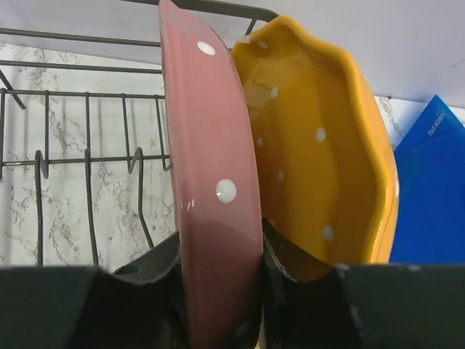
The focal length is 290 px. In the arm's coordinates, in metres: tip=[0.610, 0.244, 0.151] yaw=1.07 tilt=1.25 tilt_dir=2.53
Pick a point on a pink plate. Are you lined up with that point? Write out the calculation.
Pink plate: at (214, 182)
Spot straight below the gripper: (186, 244)
Gap right in the image ≈ -0.024 m, after correcting for the viewing angle (in raw pixels, the point is right of the landing spot)
Gap up in the image ≈ -0.006 m, after correcting for the viewing angle (in raw pixels, the point is above the landing spot)
Image right, in the arm's axes = (cos(yaw), sin(yaw)) = (cos(1.07), sin(1.07)) = (0.480, 0.877)
Image up, in the arm's axes = (-sin(yaw), cos(yaw)) = (-0.877, 0.480)
Move = gap right × image right + gap up × image up = -0.024 × (0.480, 0.877) + (-0.006) × (-0.877, 0.480) = (-0.006, -0.024) m
New position = tip + move = (0.610, 0.244) + (-0.006, -0.024) = (0.604, 0.220) m
Distance to move = √((-0.006)² + (-0.024)²) = 0.025 m
Lined up (within 0.02 m)? 0.025 ≥ 0.02, so no
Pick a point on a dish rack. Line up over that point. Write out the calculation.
Dish rack: at (87, 94)
Spot straight below the gripper: (186, 244)
Gap right in the image ≈ -0.102 m
Gap up in the image ≈ 0.131 m
Image right, in the arm's axes = (cos(yaw), sin(yaw)) = (cos(1.07), sin(1.07)) = (0.480, 0.877)
Image up, in the arm's axes = (-sin(yaw), cos(yaw)) = (-0.877, 0.480)
Move = gap right × image right + gap up × image up = -0.102 × (0.480, 0.877) + 0.131 × (-0.877, 0.480) = (-0.164, -0.027) m
New position = tip + move = (0.610, 0.244) + (-0.164, -0.027) = (0.446, 0.217) m
Distance to move = √((-0.164)² + (-0.027)²) = 0.166 m
Lined up before the move (within 0.02 m)? 0.166 ≥ 0.02, so no
